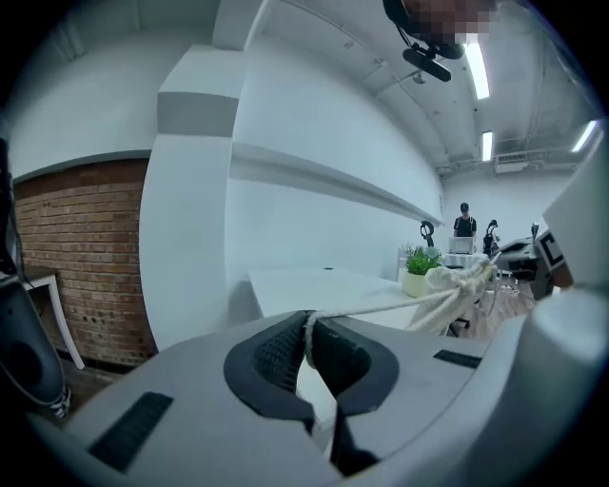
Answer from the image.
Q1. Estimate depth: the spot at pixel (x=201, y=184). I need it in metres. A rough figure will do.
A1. 0.57 m

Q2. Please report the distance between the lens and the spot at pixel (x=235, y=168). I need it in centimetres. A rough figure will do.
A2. 80 cm

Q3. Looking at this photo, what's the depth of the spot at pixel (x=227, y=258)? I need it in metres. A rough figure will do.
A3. 0.79 m

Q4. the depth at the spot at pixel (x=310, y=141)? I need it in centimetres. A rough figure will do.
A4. 92 cm

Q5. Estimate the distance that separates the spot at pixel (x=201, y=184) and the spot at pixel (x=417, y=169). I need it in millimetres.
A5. 3221 mm

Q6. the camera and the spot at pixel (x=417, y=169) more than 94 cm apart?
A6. yes

